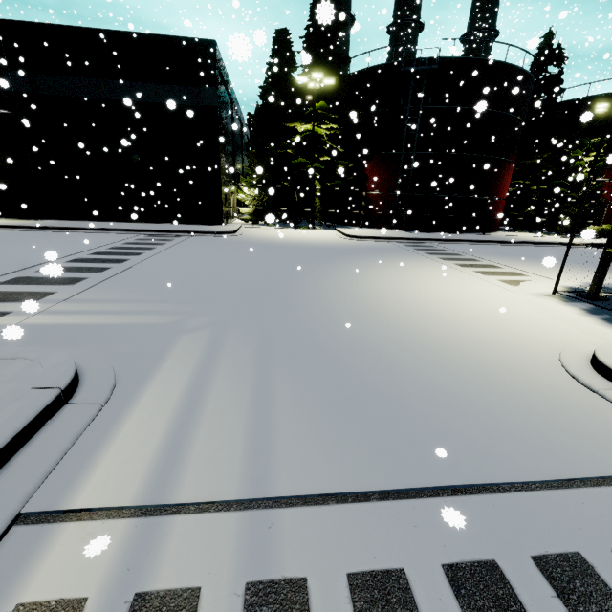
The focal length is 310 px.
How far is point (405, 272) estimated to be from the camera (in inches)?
448

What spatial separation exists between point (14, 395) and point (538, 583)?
16.6 feet

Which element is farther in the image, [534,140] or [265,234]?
[534,140]

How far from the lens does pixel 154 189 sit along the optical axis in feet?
69.3

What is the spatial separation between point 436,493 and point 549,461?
1369 mm

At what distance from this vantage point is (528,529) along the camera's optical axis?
2498 millimetres

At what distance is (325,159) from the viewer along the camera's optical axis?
25.5 m

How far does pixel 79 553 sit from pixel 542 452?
168 inches

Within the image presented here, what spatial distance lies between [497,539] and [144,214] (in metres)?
24.5

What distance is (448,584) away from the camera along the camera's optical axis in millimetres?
2111

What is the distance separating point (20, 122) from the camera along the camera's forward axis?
1866 centimetres

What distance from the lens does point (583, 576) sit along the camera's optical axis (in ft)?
7.20

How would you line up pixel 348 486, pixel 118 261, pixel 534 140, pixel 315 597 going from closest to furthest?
pixel 315 597, pixel 348 486, pixel 118 261, pixel 534 140

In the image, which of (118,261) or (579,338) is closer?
(579,338)

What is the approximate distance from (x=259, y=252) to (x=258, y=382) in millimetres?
10352

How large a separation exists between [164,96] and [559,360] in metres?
24.1

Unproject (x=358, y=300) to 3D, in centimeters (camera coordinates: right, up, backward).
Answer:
(135, 14, -790)

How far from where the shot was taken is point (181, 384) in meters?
4.09

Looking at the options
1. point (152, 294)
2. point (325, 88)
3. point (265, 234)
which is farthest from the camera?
point (325, 88)

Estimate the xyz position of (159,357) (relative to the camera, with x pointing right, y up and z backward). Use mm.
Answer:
(-2292, -799, -4777)

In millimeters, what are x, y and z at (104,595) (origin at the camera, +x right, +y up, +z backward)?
(-1300, -1868, -1977)

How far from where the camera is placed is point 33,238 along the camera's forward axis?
49.1 feet

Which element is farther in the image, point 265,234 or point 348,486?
point 265,234
